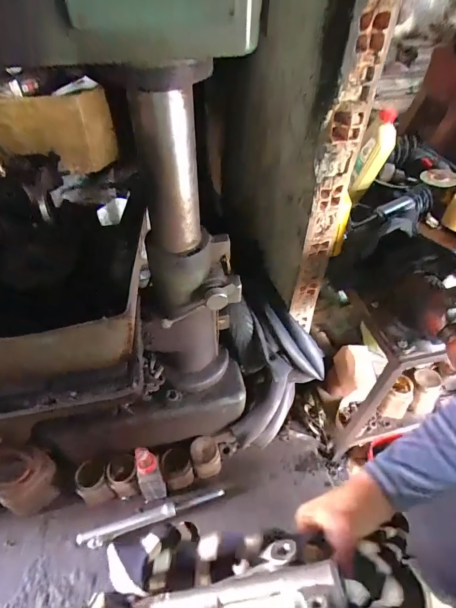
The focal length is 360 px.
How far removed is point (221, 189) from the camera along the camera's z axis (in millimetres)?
1298

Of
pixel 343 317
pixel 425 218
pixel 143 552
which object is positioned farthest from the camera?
pixel 343 317

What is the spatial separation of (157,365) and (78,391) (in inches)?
13.55

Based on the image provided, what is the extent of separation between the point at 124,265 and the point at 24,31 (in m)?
0.61

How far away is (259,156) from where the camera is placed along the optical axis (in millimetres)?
1131

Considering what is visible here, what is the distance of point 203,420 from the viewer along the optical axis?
1.16 metres

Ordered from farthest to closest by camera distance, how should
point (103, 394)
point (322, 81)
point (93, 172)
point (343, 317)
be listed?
point (343, 317), point (93, 172), point (322, 81), point (103, 394)

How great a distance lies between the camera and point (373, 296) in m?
0.91

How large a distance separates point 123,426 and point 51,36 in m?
0.99

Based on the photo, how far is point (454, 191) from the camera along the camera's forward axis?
39.61 inches

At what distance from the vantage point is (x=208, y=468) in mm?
1229

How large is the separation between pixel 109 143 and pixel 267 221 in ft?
2.00

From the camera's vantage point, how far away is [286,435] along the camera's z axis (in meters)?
1.34

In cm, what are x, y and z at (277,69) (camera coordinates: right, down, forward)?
(9.6, -45.7, 70.5)

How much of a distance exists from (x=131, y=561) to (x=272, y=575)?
6.05 inches

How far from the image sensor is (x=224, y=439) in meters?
1.27

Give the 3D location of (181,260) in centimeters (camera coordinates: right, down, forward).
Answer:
(-10.5, -9.9, 82.3)

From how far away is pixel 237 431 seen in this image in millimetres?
1186

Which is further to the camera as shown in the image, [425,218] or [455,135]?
[455,135]

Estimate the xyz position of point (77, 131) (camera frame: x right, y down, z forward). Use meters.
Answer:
(-0.475, -0.546, 1.143)

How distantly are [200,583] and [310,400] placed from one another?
3.912 ft
